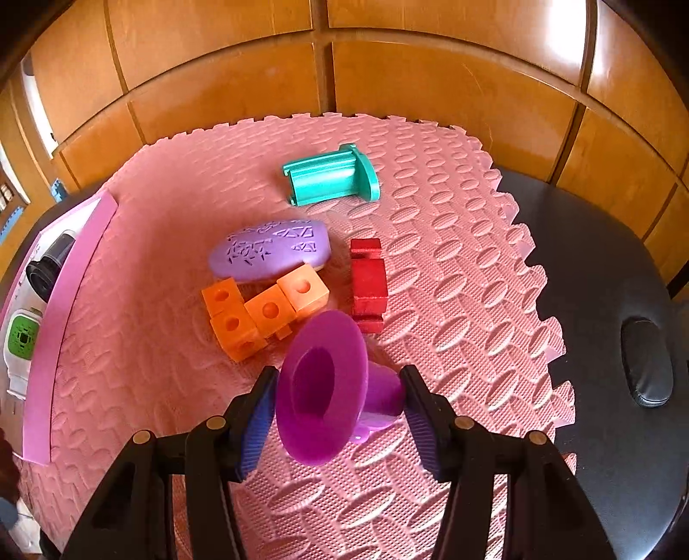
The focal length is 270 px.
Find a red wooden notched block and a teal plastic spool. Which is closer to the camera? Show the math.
Red wooden notched block: pixel (367, 284), depth ~ 11.6 cm
Teal plastic spool: pixel (331, 177), depth ~ 17.4 cm
Compare the depths: 11.6 < 17.4
Answer: red wooden notched block
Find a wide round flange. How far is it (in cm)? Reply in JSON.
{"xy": [323, 388], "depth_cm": 9.7}
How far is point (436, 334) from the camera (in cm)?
13.7
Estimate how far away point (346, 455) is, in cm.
10.5
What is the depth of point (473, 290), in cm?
15.1
